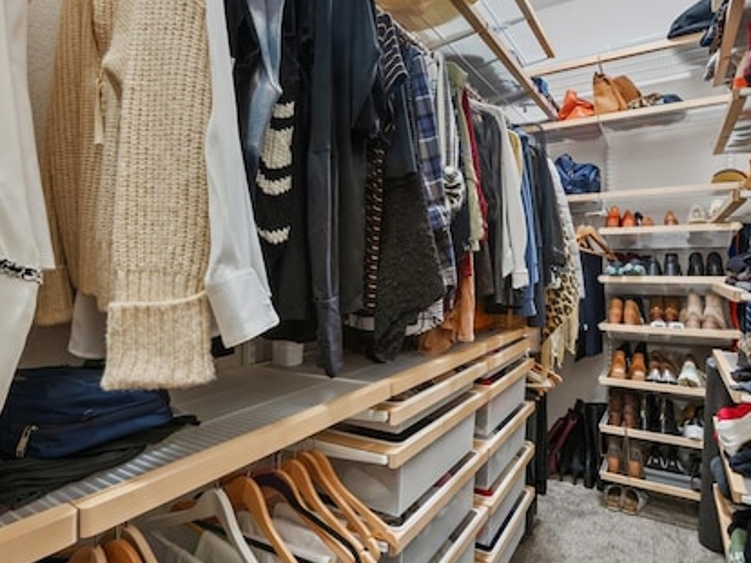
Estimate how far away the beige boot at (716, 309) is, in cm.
238.1
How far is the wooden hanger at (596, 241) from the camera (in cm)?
260.1
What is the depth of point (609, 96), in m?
2.518
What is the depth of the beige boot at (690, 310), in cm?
243.2
